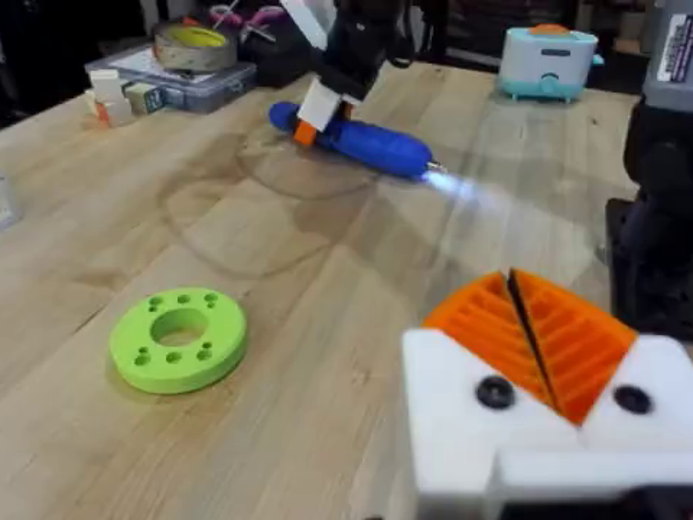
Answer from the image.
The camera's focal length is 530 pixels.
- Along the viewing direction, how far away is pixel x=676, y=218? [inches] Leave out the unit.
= 16.0
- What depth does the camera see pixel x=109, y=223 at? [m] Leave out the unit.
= 0.504
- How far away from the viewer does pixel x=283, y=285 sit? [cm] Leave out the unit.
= 43.9
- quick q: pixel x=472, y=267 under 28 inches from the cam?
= Yes.
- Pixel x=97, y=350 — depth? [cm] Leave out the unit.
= 37.9
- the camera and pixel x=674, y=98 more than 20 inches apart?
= No.
